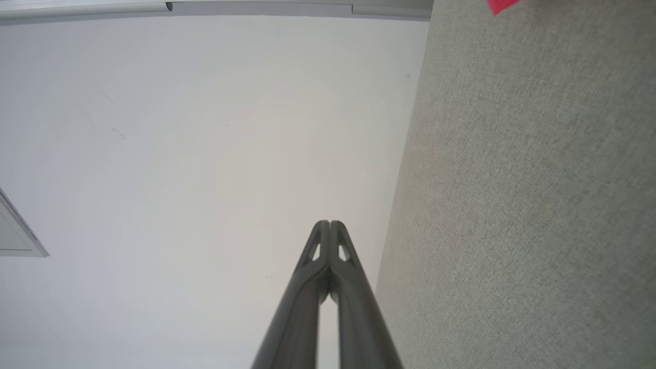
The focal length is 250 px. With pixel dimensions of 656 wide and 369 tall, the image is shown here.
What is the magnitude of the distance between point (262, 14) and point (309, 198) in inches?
15.13

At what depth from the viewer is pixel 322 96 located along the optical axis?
1.682ft

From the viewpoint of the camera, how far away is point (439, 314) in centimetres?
26.2

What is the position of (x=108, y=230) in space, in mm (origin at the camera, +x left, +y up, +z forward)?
(534, -113, 606)

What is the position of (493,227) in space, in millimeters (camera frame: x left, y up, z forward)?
(-124, -32, 185)

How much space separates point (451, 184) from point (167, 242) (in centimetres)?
66.4

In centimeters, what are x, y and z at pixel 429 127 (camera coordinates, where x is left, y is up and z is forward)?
(-12.2, 6.8, 29.9)

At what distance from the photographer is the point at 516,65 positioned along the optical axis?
16.6cm

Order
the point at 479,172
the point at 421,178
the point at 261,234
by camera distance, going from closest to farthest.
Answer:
1. the point at 479,172
2. the point at 421,178
3. the point at 261,234

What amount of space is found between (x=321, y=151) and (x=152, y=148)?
1.181 ft

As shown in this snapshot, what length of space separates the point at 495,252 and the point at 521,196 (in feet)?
0.155

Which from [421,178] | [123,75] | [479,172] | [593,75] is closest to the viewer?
[593,75]

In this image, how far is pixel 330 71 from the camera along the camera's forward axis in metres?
0.496

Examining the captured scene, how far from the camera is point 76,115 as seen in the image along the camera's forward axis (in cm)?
49.4

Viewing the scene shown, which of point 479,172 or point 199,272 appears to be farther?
point 199,272

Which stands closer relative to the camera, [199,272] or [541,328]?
[541,328]

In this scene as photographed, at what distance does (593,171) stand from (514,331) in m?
0.116

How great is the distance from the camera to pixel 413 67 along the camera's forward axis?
499mm

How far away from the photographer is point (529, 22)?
0.511 feet

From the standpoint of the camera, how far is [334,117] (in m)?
0.531

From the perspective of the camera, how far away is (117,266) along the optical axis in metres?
0.648

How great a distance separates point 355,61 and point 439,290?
0.424 metres

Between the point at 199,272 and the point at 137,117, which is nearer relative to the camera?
the point at 137,117
